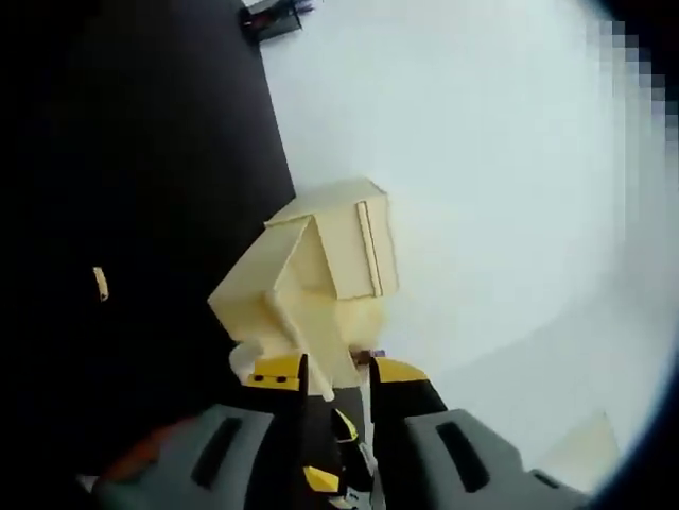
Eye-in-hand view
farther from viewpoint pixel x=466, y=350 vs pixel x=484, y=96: Pixel x=466, y=350
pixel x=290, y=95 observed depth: 11.4 inches
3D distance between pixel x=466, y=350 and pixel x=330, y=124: 26.0 inches
